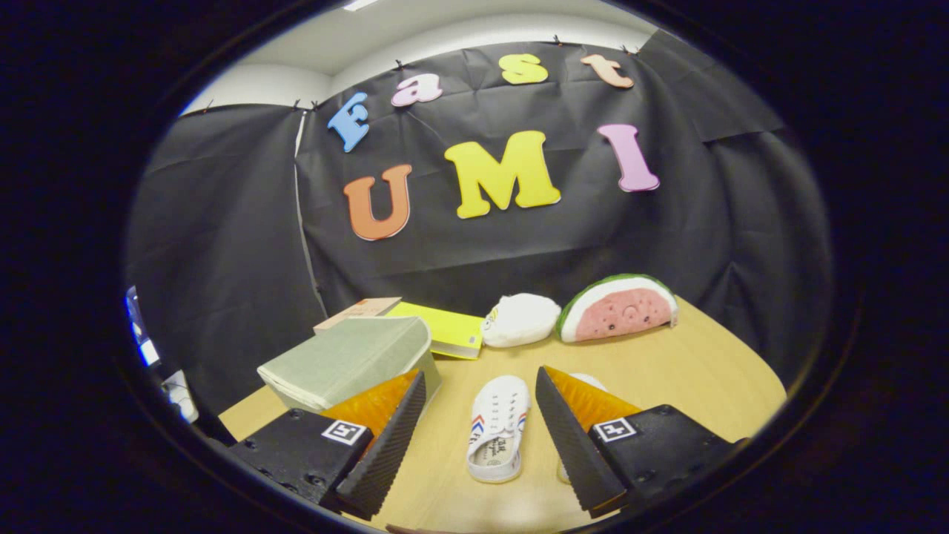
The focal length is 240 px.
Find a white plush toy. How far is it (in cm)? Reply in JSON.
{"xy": [519, 323], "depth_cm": 51.9}
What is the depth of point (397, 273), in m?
0.877
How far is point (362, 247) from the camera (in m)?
0.866
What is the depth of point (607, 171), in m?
0.669
